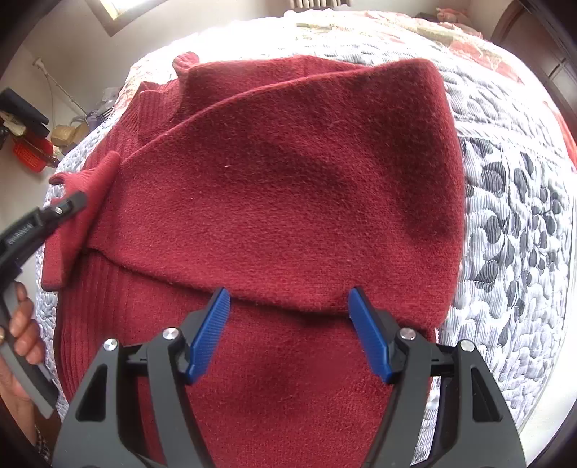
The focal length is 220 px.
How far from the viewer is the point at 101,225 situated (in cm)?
18.7

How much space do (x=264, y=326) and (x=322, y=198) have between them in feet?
0.290

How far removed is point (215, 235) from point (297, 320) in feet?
0.264

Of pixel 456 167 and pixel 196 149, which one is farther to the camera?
pixel 196 149

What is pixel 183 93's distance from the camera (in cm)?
14.8

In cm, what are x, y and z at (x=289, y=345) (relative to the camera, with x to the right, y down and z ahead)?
(0.0, 6.8, 12.6)

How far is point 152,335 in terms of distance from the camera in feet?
0.480

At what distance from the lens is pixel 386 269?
0.116 metres

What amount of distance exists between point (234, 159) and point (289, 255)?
76 mm

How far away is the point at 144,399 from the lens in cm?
13.1

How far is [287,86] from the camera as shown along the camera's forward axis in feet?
0.391

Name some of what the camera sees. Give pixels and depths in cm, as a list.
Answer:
- ribbed-collar sweater (296, 187): 13.5 cm

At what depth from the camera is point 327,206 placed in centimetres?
13.0

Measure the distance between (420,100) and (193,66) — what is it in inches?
6.77

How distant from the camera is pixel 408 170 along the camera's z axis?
4.26 inches

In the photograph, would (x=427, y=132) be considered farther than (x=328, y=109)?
No

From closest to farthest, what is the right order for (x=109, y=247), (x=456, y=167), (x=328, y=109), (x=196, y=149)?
(x=456, y=167), (x=328, y=109), (x=196, y=149), (x=109, y=247)

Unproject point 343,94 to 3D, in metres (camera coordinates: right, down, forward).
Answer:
(0.033, -0.087, 0.112)
